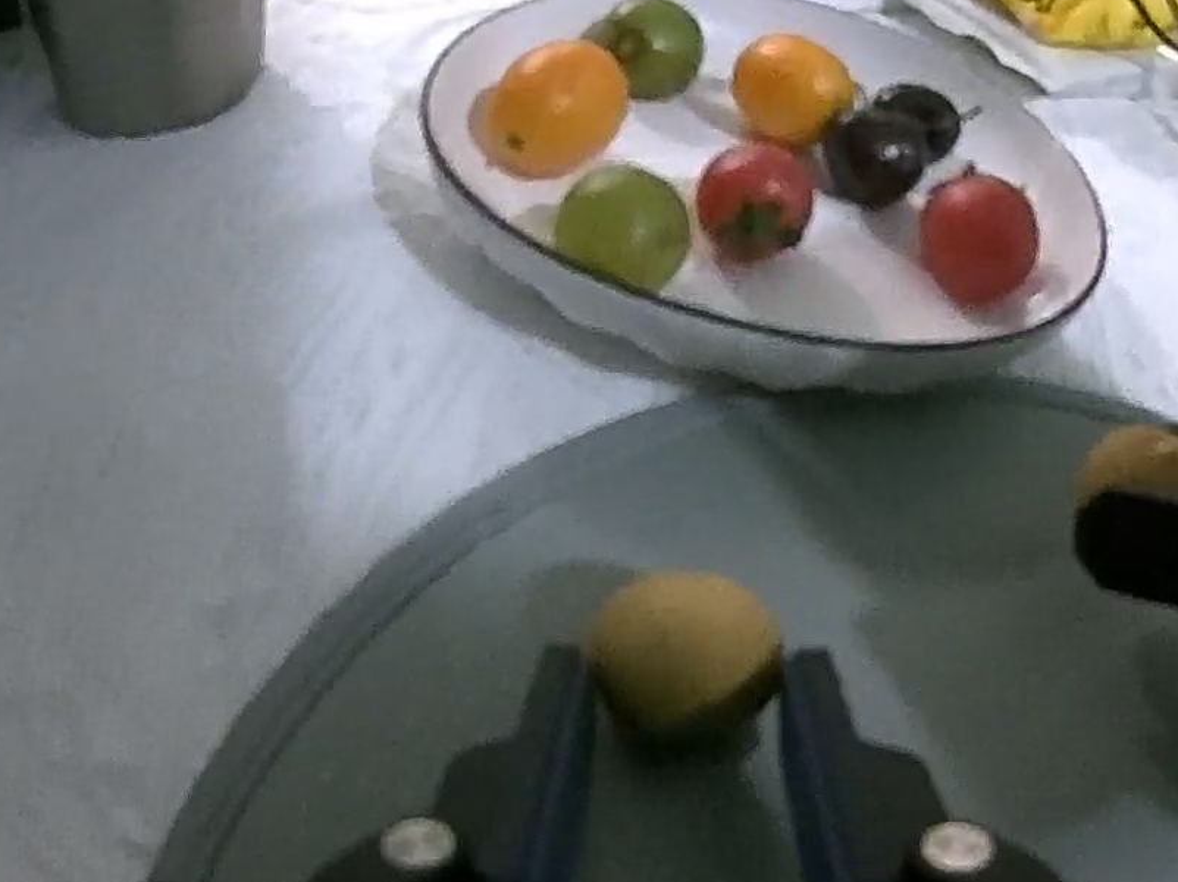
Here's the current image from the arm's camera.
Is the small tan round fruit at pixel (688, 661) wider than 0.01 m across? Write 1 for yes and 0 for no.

1

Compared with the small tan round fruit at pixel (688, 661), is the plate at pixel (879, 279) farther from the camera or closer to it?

Farther.

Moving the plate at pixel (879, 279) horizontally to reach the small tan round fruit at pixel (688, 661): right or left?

Left.

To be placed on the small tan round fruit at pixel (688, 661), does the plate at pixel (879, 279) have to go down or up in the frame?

Down.

